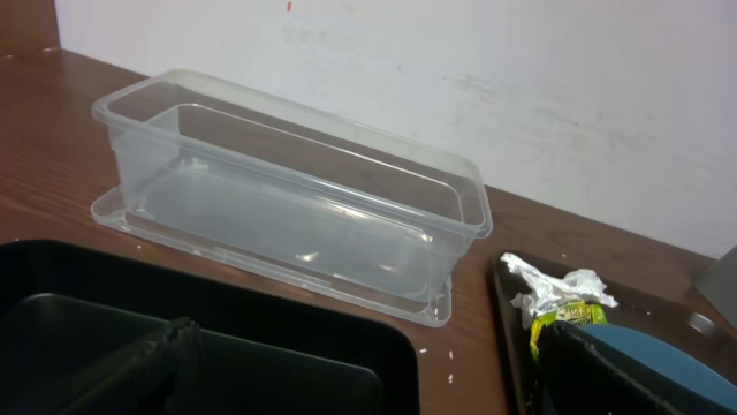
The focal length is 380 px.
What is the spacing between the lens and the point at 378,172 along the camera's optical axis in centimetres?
39.9

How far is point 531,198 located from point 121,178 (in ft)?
1.912

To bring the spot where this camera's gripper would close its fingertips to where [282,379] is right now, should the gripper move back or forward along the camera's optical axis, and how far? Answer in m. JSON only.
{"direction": "forward", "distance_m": 0.152}

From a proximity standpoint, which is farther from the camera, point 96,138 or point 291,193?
point 96,138

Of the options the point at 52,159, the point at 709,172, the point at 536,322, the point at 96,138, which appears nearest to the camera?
the point at 536,322

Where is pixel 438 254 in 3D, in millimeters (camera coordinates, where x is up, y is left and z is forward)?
(-37, -54, 305)

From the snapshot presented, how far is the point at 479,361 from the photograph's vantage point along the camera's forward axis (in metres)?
0.311

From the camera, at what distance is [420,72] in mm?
550

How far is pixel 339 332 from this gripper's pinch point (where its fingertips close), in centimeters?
17.4

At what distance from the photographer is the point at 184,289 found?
25.0cm

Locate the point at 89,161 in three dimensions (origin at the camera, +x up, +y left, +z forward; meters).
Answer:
(0.048, 0.291, 0.381)

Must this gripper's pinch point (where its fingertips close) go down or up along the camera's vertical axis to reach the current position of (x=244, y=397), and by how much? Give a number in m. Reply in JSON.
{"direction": "down", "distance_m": 0.084}

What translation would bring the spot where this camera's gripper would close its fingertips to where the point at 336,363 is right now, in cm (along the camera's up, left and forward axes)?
(-7.8, 2.4, 17.3)

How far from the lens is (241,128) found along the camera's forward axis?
396mm

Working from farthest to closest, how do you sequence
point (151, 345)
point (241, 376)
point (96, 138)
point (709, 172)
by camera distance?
point (709, 172) → point (96, 138) → point (241, 376) → point (151, 345)

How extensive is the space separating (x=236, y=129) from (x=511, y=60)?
0.390 m

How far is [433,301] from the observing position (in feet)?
1.143

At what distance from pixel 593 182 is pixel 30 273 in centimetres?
70.0

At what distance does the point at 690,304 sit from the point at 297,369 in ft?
1.721

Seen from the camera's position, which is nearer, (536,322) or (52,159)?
(536,322)

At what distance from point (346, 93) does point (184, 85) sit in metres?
0.260

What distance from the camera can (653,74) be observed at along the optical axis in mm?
523

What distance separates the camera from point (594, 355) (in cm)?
7.4

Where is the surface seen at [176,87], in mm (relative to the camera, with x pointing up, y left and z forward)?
(119, 190, 362)

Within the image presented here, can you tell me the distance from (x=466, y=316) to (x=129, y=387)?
32.0 cm

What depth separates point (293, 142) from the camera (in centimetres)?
39.9

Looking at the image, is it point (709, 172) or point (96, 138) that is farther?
point (709, 172)
